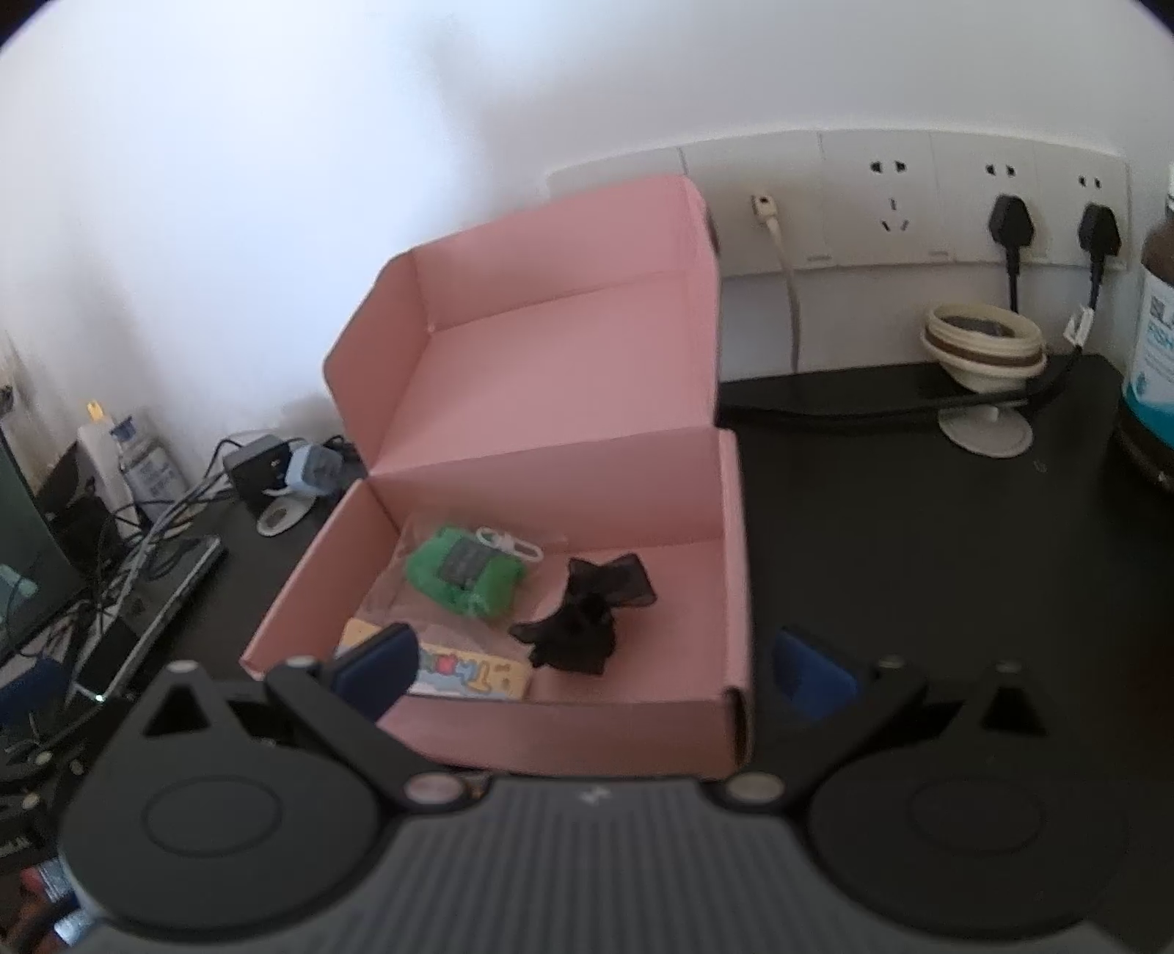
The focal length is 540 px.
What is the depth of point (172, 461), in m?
0.533
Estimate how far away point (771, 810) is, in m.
0.052
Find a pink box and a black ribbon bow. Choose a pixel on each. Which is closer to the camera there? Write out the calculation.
Pink box: at (523, 369), depth ≈ 26.0 cm
Black ribbon bow: at (577, 637), depth ≈ 18.7 cm
Compare the depths: 18.7 < 26.0
Closer to the camera: black ribbon bow
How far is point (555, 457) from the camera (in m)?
0.228
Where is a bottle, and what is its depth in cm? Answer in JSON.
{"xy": [156, 485], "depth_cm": 50.0}
